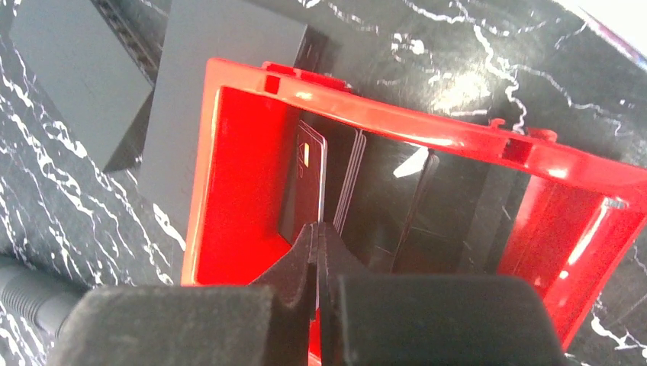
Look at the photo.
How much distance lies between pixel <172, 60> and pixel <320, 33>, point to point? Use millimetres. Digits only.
100

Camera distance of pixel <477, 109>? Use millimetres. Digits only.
169

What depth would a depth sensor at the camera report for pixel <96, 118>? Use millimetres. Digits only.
262

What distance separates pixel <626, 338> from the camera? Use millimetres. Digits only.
160

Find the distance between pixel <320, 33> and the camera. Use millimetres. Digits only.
197

